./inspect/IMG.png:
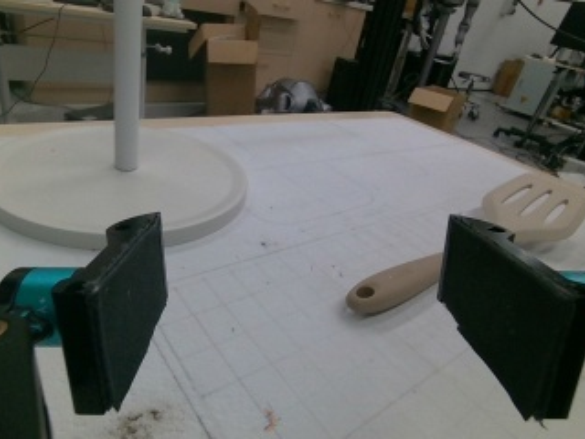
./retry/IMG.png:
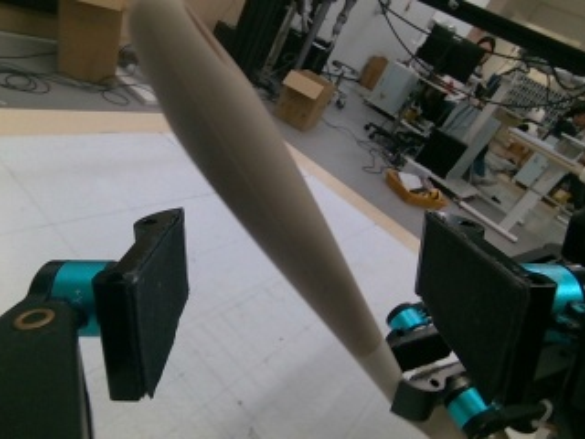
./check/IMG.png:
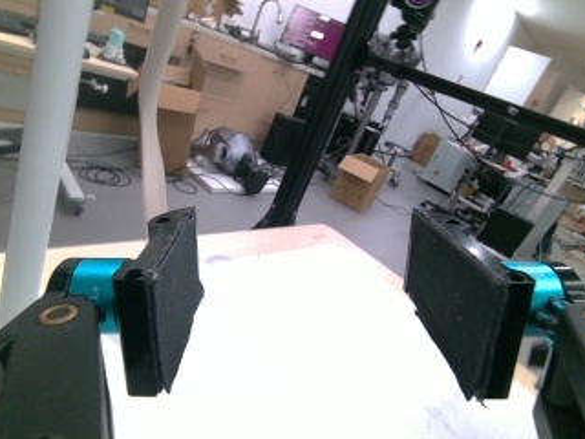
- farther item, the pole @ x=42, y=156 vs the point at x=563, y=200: The point at x=563, y=200
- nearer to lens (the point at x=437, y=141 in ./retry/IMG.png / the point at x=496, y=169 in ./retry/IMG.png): The point at x=437, y=141 in ./retry/IMG.png
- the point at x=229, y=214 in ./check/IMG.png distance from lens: 2230 millimeters
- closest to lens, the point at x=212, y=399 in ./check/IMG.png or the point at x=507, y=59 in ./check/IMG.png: The point at x=212, y=399 in ./check/IMG.png
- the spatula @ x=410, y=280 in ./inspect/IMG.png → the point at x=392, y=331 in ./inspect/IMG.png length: 40 millimeters
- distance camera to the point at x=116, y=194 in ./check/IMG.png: 1902 millimeters
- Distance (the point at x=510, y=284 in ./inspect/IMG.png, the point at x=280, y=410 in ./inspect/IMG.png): 135 millimeters
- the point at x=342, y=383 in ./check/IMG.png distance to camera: 415 millimeters
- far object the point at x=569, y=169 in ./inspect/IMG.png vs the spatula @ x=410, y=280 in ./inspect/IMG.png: The point at x=569, y=169 in ./inspect/IMG.png
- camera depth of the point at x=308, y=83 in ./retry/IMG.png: 2948 millimeters
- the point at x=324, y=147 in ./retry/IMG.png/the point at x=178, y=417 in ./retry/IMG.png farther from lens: The point at x=324, y=147 in ./retry/IMG.png
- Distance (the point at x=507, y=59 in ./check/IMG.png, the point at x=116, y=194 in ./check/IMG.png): 5288 millimeters
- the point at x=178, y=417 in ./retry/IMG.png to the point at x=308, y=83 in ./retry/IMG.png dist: 2952 millimeters
